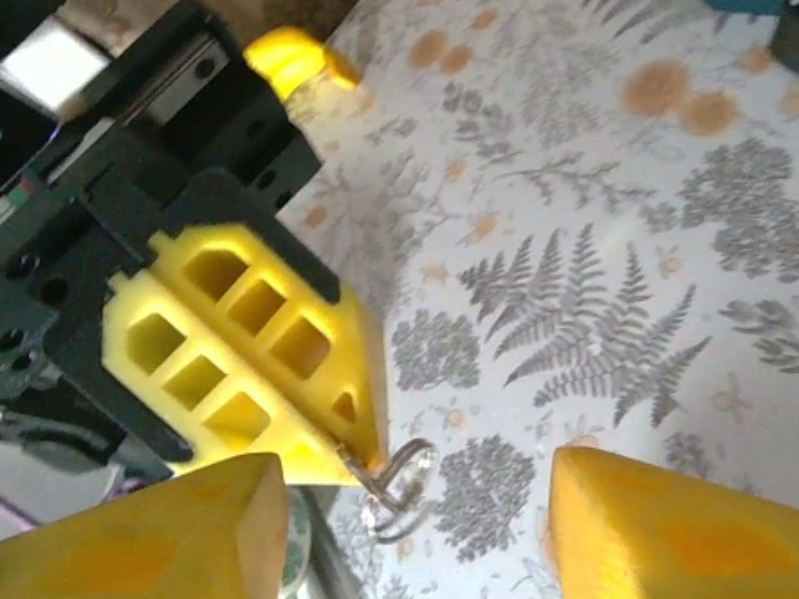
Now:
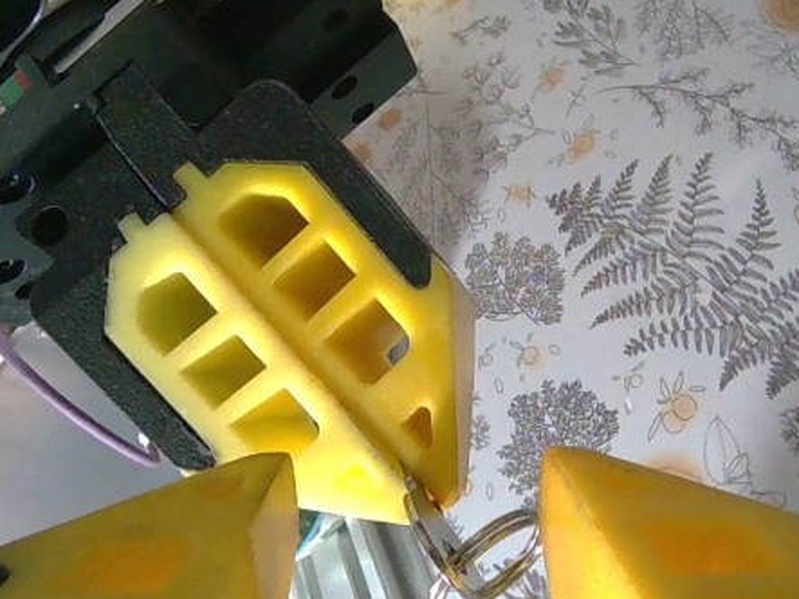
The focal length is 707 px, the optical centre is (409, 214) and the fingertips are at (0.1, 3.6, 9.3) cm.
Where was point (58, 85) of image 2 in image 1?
[55, 188]
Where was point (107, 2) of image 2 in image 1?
[84, 128]
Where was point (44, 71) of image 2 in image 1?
[42, 179]
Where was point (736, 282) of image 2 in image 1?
[619, 332]
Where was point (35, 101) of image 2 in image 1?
[38, 201]
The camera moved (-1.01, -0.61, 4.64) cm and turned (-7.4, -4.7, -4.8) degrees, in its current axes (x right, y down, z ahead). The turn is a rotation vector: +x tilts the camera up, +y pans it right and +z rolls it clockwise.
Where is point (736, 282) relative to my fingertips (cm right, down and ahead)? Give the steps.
Same point in image 1: (619, 332)
Lens distortion: small
Corrected for the turn = (619, 332) rotated by (7.4, 4.7, 4.8) degrees = (673, 261)
Parallax in x = 673 - 736 = -63 px
Pixels from centre = 673 - 409 = 264 px
Depth = (focal length * move right - pixels from centre * move ahead) / parallax = (707 * (-1.01) - 264 * 4.64) / (-63) = (-714.07 - 1224.96) / (-63) = -1939.03 / (-63) = 30.8 cm
Right of the camera ≈ 14.4 cm
Down from the camera ≈ 3.0 cm
Offset = (right, down, depth) - fingertips = (14.4, 3.0, 30.8) - (0.1, 3.6, 9.3) = (14.3, -0.6, 21.5) cm
Would closing now pinch that exact spot? no
